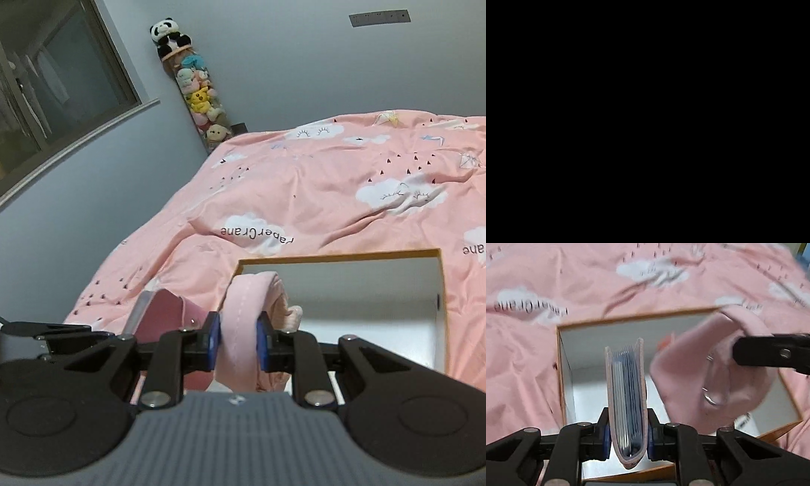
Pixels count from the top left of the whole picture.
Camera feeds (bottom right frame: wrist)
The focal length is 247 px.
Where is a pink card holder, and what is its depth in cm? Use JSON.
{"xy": [627, 399], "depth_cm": 12.8}
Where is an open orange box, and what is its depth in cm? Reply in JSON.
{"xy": [639, 318], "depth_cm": 35.4}
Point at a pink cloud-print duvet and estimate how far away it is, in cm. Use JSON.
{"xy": [503, 340], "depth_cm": 40.9}
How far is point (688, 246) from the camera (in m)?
0.831
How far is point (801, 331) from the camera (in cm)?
47.6
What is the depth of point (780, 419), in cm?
29.9
